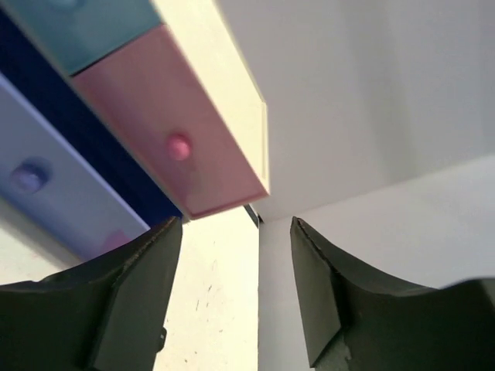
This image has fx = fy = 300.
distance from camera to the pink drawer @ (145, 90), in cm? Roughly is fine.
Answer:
20 centimeters or so.
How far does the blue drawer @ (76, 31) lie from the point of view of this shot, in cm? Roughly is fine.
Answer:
The depth is 18 centimeters.
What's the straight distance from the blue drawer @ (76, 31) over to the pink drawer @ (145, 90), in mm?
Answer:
approx 50 millimeters
